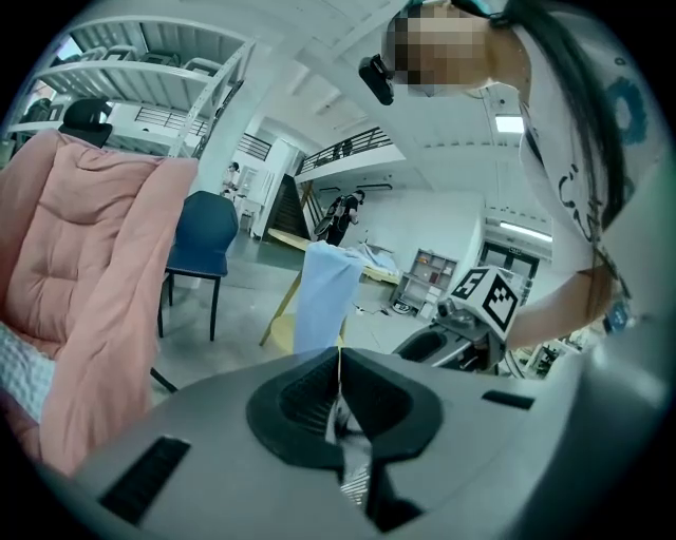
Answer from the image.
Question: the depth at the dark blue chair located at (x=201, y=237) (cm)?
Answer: Around 88 cm

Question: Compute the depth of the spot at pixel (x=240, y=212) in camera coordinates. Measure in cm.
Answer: Around 304 cm

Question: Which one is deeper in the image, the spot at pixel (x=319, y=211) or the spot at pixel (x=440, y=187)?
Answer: The spot at pixel (x=319, y=211)

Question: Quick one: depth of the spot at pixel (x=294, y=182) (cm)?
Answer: Around 609 cm

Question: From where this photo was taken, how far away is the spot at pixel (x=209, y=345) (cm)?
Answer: Around 75 cm

